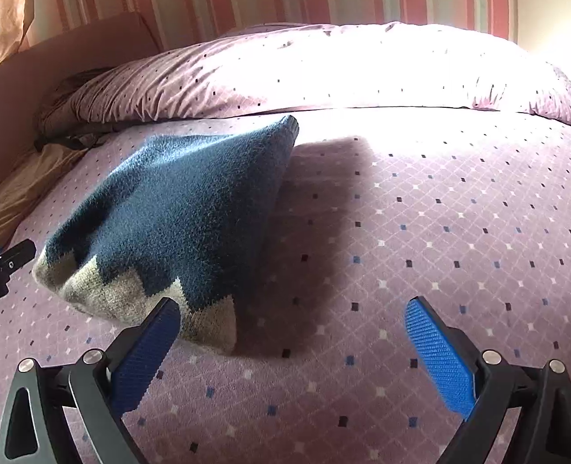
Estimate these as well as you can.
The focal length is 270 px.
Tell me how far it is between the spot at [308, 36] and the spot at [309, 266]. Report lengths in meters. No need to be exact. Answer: 0.62
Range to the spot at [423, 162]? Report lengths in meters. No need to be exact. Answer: 0.36
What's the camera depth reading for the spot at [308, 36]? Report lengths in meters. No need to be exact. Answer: 0.58
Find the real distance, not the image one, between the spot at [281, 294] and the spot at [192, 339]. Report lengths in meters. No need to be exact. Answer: 0.10
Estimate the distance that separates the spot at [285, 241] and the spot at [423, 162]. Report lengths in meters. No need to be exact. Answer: 0.24
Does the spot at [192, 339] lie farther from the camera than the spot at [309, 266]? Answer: No
